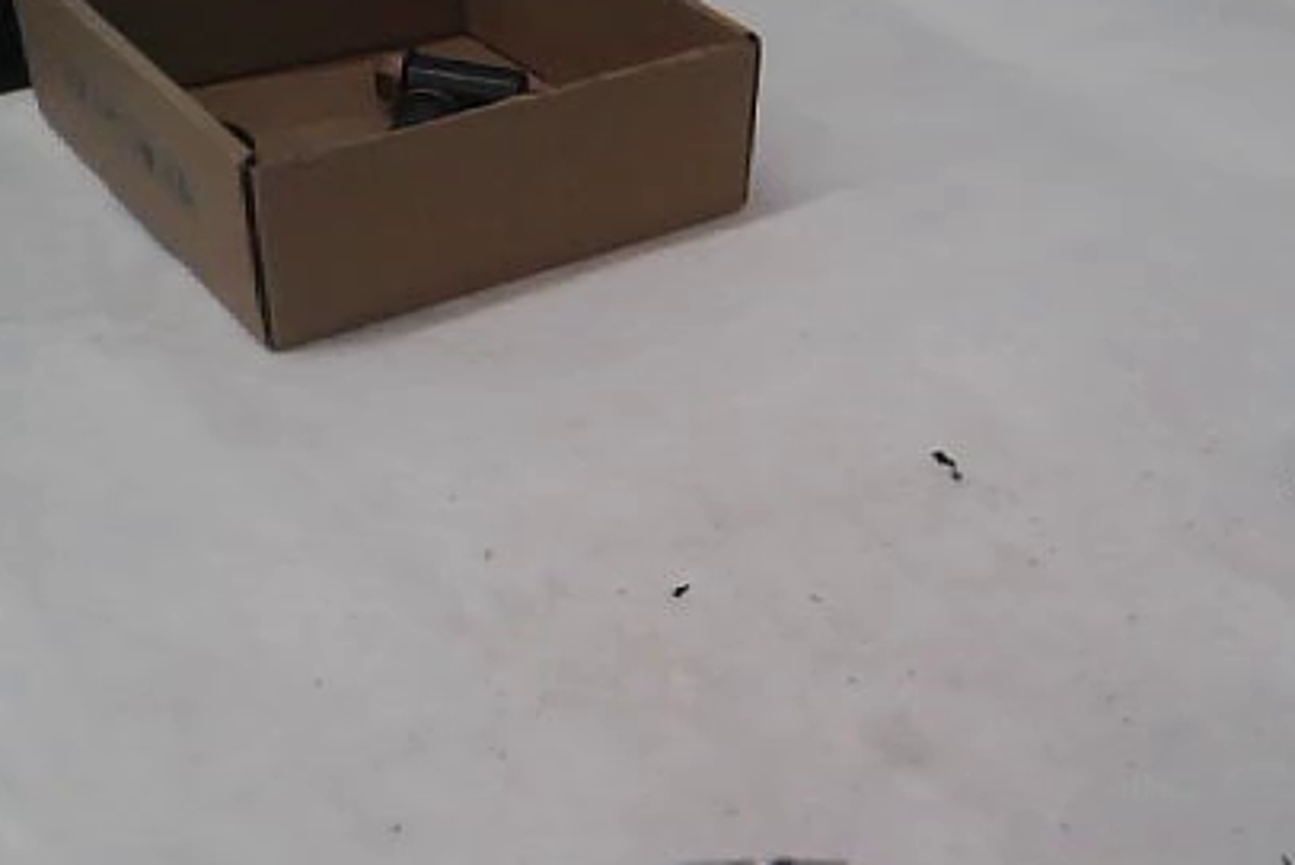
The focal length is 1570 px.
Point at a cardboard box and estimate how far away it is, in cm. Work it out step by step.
Pixel: (617, 84)
Edges: (83, 156), (756, 61)
Apparent size = sqrt((756 - 83)^2 + (156 - 61)^2) = 680 px
Physical size ≈ 18.5 cm
Distance = focal length * physical size / apparent size = 1570 * 18.5 / 680 = 42.7 cm
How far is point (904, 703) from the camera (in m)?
0.302
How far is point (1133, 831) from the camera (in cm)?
28.1
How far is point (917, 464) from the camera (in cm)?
36.4
